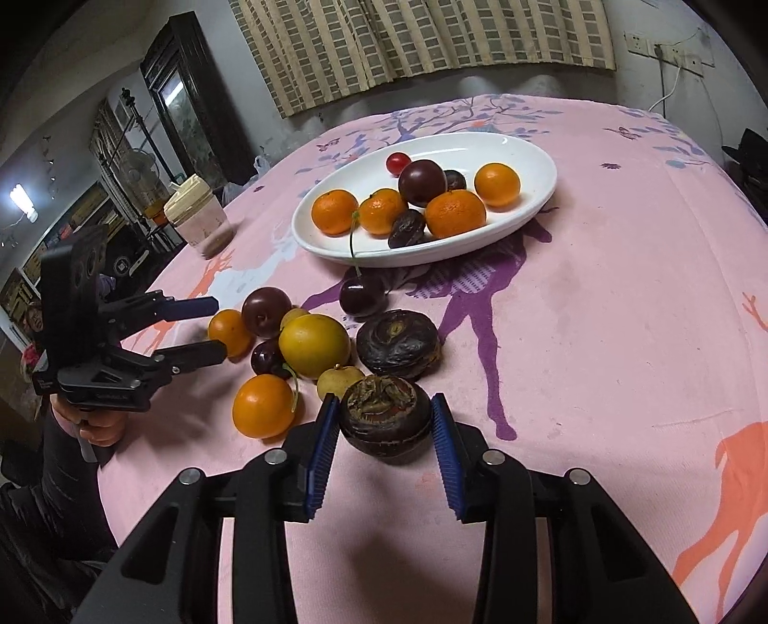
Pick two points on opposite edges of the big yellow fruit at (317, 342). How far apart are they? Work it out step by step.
Actual span ≈ 3.8 cm
Opposite edges: (285, 360), (344, 328)
Span in the image = sqrt((344 - 285)^2 + (360 - 328)^2) = 67 px
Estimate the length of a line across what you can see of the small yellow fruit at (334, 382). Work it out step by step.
Actual span ≈ 2.4 cm
Opposite edges: (319, 397), (353, 366)
Span in the image = sqrt((353 - 319)^2 + (397 - 366)^2) = 46 px
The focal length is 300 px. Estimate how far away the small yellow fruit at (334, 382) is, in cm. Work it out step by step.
Depth = focal length * actual span / span in the image = 300 * 2.4 / 46 = 15.7 cm
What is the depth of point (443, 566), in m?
0.09
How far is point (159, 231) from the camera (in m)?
2.34
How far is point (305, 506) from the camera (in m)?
0.07
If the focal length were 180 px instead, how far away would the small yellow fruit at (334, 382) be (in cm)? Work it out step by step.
Depth = focal length * actual span / span in the image = 180 * 2.4 / 46 = 9.4 cm
